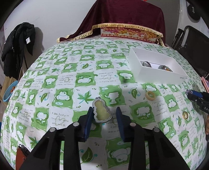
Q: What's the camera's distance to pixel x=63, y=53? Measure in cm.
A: 25.9 cm
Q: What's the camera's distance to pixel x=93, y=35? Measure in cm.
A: 45.2 cm
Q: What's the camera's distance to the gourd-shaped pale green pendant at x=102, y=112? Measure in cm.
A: 11.5 cm
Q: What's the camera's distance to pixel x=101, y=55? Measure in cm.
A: 23.8 cm
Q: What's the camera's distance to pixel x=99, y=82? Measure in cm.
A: 16.2 cm
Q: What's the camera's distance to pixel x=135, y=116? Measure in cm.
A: 11.9 cm
